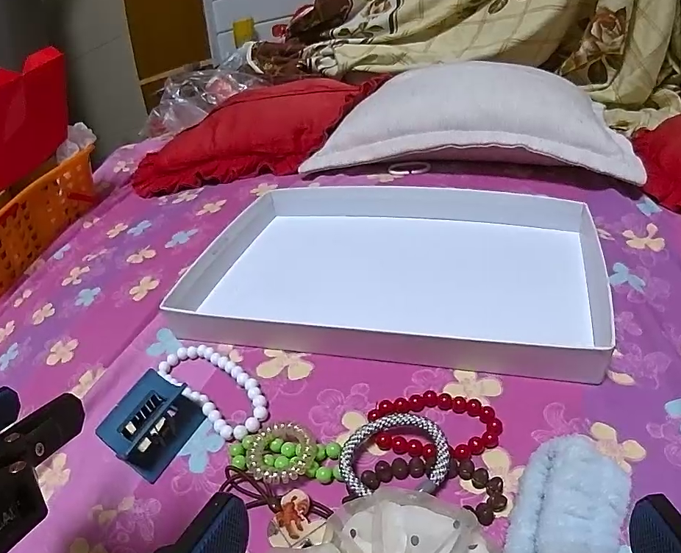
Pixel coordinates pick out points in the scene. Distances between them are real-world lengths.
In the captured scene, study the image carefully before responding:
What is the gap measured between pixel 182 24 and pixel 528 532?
1603 mm

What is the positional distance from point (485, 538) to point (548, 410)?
0.105m

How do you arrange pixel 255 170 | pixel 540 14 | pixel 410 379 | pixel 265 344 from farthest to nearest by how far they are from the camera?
pixel 540 14 → pixel 255 170 → pixel 265 344 → pixel 410 379

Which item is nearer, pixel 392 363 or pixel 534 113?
pixel 392 363

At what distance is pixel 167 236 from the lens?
21.38 inches

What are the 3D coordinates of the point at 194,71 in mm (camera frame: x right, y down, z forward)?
(-387, -530, 1038)

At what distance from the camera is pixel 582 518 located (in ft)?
0.494

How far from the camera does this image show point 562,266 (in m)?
0.357

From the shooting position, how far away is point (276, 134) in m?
0.642

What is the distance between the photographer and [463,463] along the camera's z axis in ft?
0.719

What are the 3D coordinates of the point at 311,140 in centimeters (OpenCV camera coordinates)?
(-4.7, -19.5, 63.3)

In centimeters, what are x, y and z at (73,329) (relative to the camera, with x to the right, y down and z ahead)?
(-28.5, 3.9, 41.9)

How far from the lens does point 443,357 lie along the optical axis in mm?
277

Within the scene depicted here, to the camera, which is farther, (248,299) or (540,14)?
(540,14)

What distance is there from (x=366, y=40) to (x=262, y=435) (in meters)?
0.983

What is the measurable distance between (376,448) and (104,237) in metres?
0.535

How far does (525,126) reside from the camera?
48.6cm

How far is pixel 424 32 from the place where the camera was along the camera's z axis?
0.955 m

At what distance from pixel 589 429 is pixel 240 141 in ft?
1.964

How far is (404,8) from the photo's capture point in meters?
0.965

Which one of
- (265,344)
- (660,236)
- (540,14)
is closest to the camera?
(265,344)

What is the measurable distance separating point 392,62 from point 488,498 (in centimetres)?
91.7

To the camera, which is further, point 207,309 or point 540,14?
point 540,14
